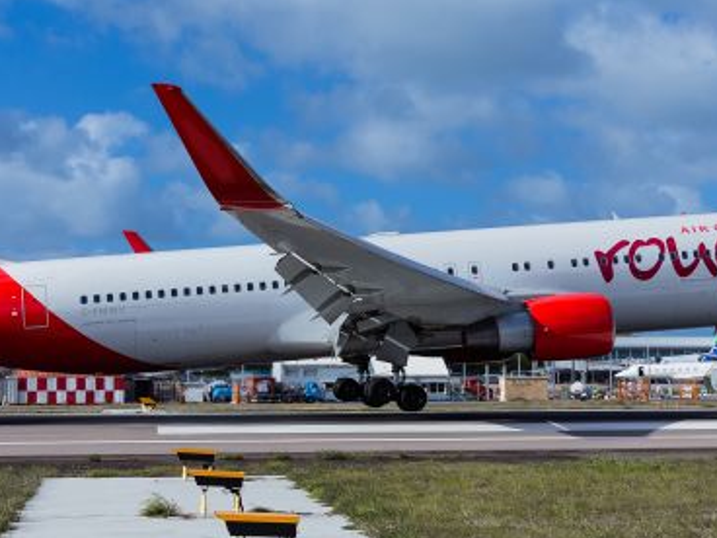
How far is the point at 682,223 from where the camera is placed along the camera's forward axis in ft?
115

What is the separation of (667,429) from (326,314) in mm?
9148

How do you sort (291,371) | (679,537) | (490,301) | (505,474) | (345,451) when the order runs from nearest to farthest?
(679,537)
(505,474)
(345,451)
(490,301)
(291,371)

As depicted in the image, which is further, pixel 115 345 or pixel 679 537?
pixel 115 345

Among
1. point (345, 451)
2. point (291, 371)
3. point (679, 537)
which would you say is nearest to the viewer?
point (679, 537)

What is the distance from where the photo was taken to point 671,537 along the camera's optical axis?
486 inches

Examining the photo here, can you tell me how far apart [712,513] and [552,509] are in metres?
1.75

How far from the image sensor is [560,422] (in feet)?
104

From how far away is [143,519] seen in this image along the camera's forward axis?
1439 cm

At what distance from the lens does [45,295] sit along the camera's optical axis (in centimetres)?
3418

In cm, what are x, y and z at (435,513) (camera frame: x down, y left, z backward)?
(272, -86, -1417)

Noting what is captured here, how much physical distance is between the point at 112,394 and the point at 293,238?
26952 millimetres

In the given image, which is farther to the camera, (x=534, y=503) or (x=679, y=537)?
(x=534, y=503)

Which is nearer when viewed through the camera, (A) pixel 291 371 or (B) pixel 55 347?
(B) pixel 55 347

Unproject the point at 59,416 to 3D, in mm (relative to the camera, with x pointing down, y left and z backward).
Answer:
(4517, 9183, -38913)

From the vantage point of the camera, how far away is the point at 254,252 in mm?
35050

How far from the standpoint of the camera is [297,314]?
34227 millimetres

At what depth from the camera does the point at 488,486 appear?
17.3m

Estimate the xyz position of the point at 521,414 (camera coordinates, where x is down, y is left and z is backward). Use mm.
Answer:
(4176, -4678, -36678)

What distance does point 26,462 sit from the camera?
22.2 m

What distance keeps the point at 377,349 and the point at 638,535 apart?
2097 centimetres

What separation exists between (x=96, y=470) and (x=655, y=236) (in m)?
19.1

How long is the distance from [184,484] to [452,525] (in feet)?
20.6
